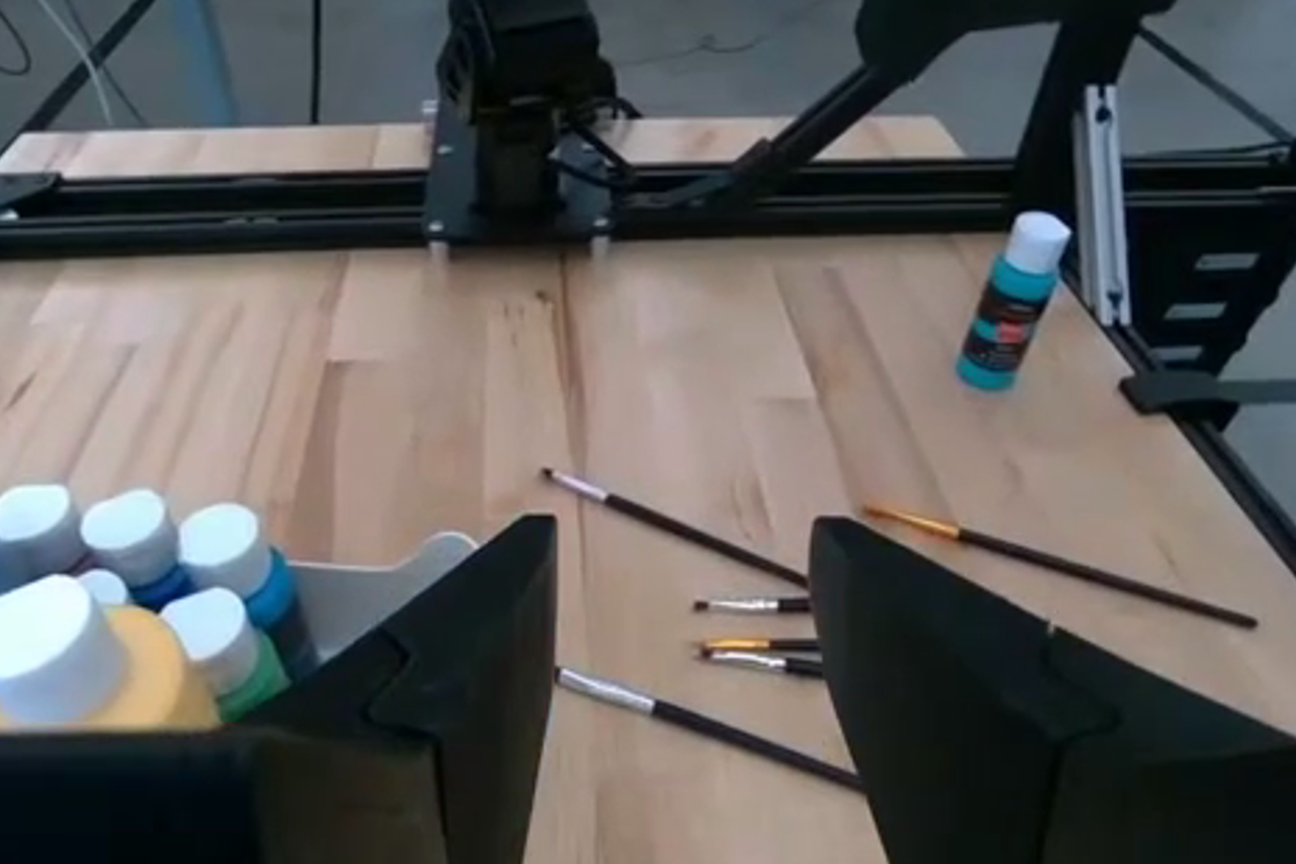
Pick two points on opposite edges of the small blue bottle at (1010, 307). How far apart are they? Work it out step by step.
Real span ≈ 10.3 cm
Endpoints: (976, 386), (1051, 215)
Span in the image = sqrt((1051 - 976)^2 + (386 - 215)^2) = 187 px
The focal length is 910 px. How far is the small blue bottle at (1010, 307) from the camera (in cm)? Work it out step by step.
Distance = focal length * real span / span in the image = 910 * 10.3 / 187 = 50.1 cm
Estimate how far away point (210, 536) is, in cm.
29.5
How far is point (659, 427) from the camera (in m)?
0.49
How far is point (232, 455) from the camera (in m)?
0.46
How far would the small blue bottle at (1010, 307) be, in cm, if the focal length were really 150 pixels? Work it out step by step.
Distance = focal length * real span / span in the image = 150 * 10.3 / 187 = 8.3 cm
